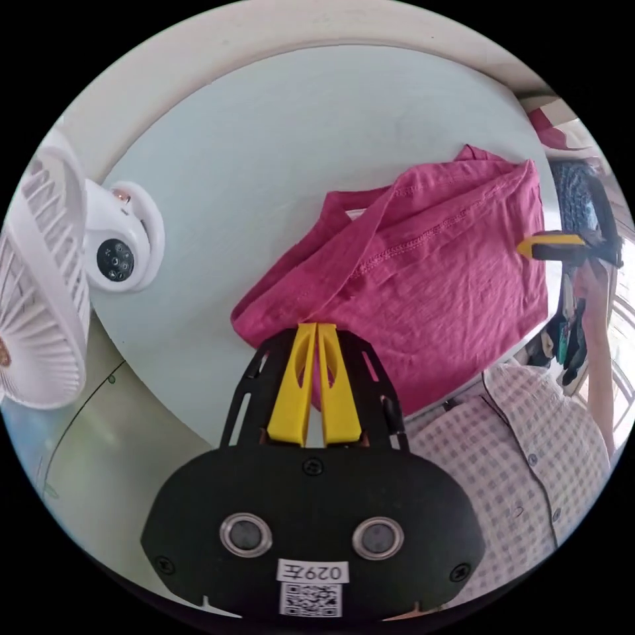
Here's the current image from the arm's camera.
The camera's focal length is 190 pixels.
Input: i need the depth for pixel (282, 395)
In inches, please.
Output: Close to 2.9 inches.
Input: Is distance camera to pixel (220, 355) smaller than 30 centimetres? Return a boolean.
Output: True
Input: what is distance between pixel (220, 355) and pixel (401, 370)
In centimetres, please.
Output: approx 26.4 centimetres
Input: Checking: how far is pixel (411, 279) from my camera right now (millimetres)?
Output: Maybe 200 millimetres.
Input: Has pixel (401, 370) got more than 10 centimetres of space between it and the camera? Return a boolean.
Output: True
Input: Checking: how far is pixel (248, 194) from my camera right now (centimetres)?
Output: 13.9 centimetres from the camera.
